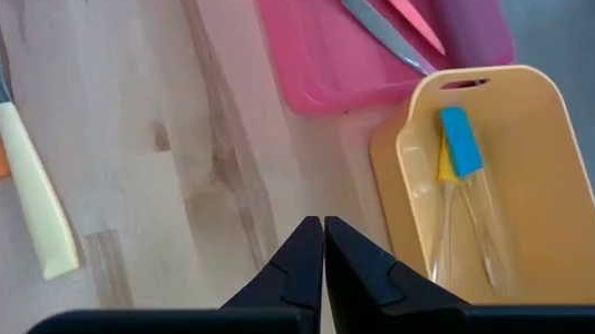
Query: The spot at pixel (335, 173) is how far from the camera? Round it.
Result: approx. 0.29 meters
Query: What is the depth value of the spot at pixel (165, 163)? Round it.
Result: approx. 0.25 meters
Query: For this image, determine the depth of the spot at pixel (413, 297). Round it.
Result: approx. 0.06 meters
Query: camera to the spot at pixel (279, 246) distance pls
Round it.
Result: approx. 0.26 meters
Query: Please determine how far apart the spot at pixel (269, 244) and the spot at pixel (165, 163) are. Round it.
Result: approx. 0.09 meters
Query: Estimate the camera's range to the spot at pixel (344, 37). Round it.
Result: approx. 0.32 meters
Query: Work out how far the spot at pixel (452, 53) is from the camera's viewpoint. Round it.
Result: approx. 0.34 meters
